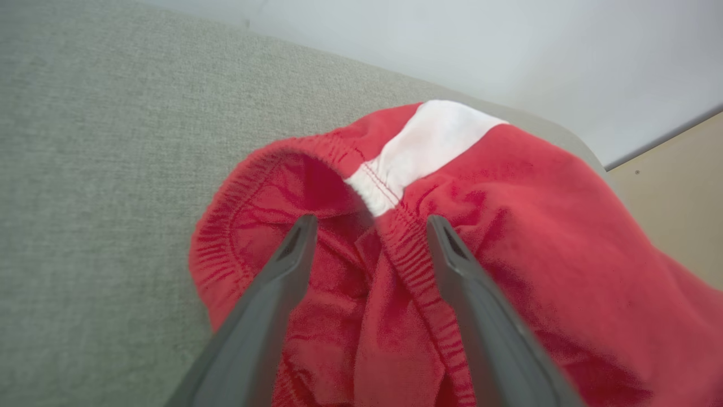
the spot at pixel [573, 104] or the spot at pixel [262, 123] nearer to camera
Answer in JSON. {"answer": "spot at pixel [262, 123]"}
What is the depth value of the spot at pixel [355, 76]? (Unit: cm) Answer in JSON. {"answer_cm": 20.5}
How much distance separates the camera from the spot at pixel [297, 68]? (Unit: cm) Answer in JSON. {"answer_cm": 17.6}
